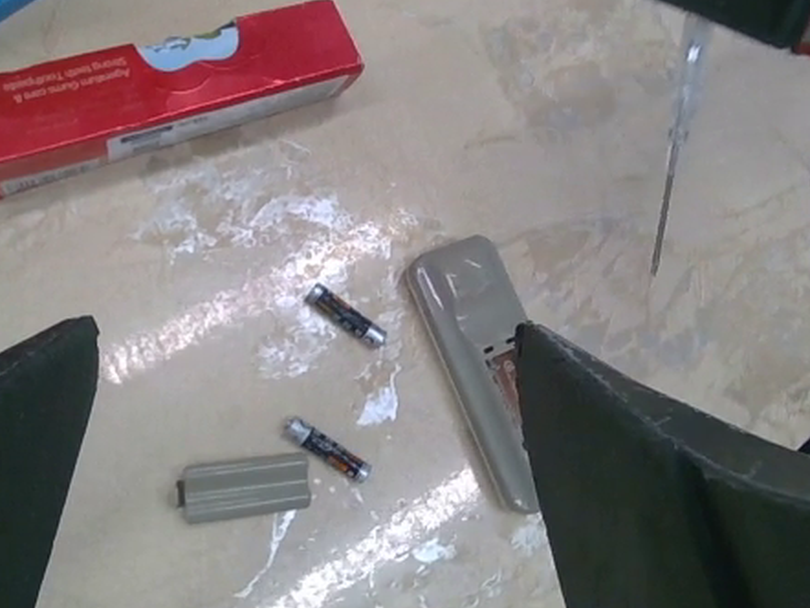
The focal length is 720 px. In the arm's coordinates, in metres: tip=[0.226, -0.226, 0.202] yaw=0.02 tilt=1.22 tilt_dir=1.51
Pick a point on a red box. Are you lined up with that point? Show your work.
Red box: pixel (32, 127)
Going straight down, the gripper lands at: (227, 424)
Error right in the picture ~ -0.092 m
Error up in the picture ~ 0.112 m
Picture right, in the arm's axes = (cos(yaw), sin(yaw)) = (cos(0.02), sin(0.02)) = (1.000, 0.020)
Picture up, in the arm's axes = (-sin(yaw), cos(yaw)) = (-0.020, 1.000)
Move = error right * picture right + error up * picture up = -0.092 * (1.000, 0.020) + 0.112 * (-0.020, 1.000) = (-0.094, 0.110) m
Target = tip + move = (0.226, -0.226) + (-0.094, 0.110) = (0.132, -0.116) m
Distance to move = sqrt((-0.094)**2 + 0.110**2) = 0.145 m
Lined up (within 0.02 m)? 0.145 >= 0.02, so no
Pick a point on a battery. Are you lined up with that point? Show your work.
Battery: pixel (321, 297)
Going straight down, the gripper lands at: (227, 424)
Error right in the picture ~ 0.041 m
Error up in the picture ~ 0.060 m
Picture right, in the arm's axes = (cos(yaw), sin(yaw)) = (cos(0.02), sin(0.02)) = (1.000, 0.020)
Picture up, in the arm's axes = (-sin(yaw), cos(yaw)) = (-0.020, 1.000)
Move = error right * picture right + error up * picture up = 0.041 * (1.000, 0.020) + 0.060 * (-0.020, 1.000) = (0.040, 0.061) m
Target = tip + move = (0.226, -0.226) + (0.040, 0.061) = (0.266, -0.165) m
Distance to move = sqrt(0.040**2 + 0.061**2) = 0.073 m
Lined up (within 0.02 m)? 0.073 >= 0.02, so no
